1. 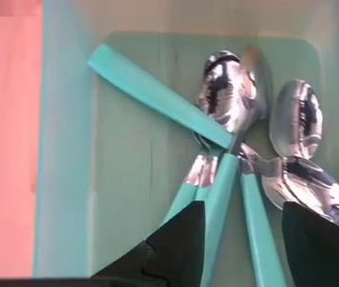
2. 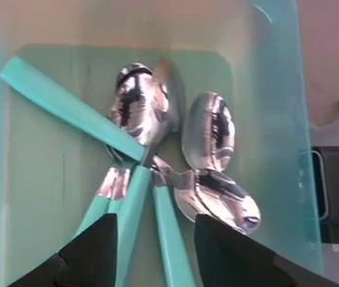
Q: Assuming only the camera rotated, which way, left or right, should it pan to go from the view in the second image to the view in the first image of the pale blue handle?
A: left
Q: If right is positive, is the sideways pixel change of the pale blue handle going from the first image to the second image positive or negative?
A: negative
